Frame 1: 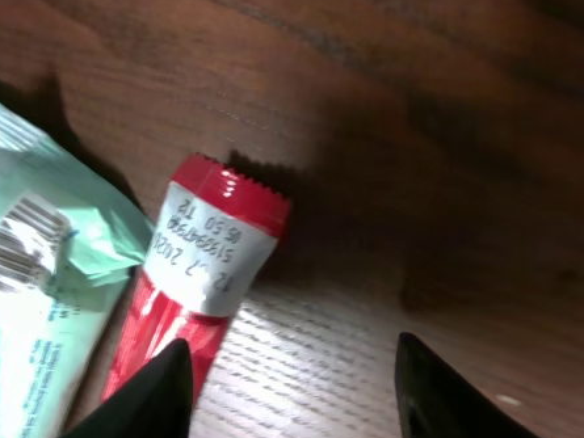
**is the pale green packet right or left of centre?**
Left

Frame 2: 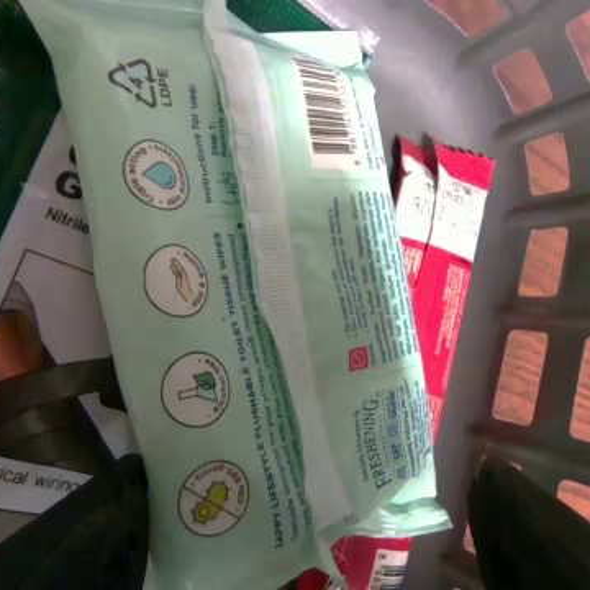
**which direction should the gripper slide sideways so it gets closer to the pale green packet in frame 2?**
Left

